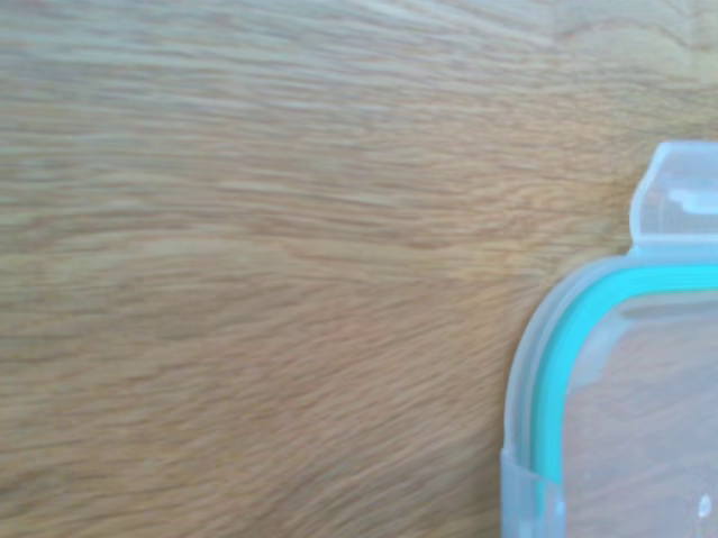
[INFO] depth to the lid at pixel 630,413: 7 inches.
[INFO] the spot at 646,238 distance from viewpoint: 7 inches.
[INFO] the spot at 371,431 depth estimate: 5 inches.
[INFO] direct distance the spot at 594,245–the lid at pixel 630,413: 2 inches.
[INFO] larger camera distance the spot at 594,245 or the spot at 202,192: The spot at 594,245.
[INFO] distance from the spot at 278,500 to the spot at 539,229: 3 inches.
[INFO] the spot at 225,409 vs the spot at 539,229 farther: The spot at 539,229.
